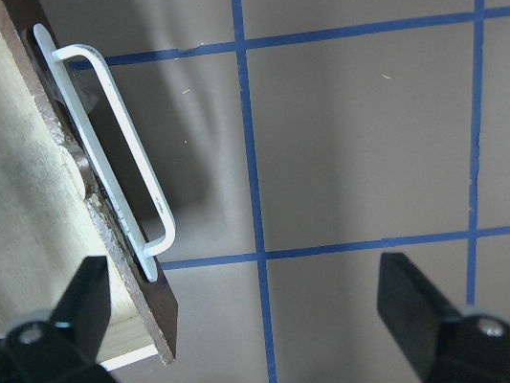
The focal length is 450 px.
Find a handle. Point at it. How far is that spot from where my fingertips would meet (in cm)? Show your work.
Where the fingertips would meet: pixel (243, 262), depth ≈ 15.9 cm
Handle: pixel (144, 250), depth ≈ 33.8 cm
Forward = object depth − fingertip depth = 33.8 − 15.9 = 17.9 cm
Right of the fingertips ≈ -6.2 cm
Down from the fingertips ≈ 3.5 cm
Total distance = √(forward² + right² + down²) = √(17.9² + (-6.2)² + 3.5²) = 19.3 cm
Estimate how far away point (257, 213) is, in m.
0.499
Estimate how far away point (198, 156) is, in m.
0.483
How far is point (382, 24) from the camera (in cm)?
44.6
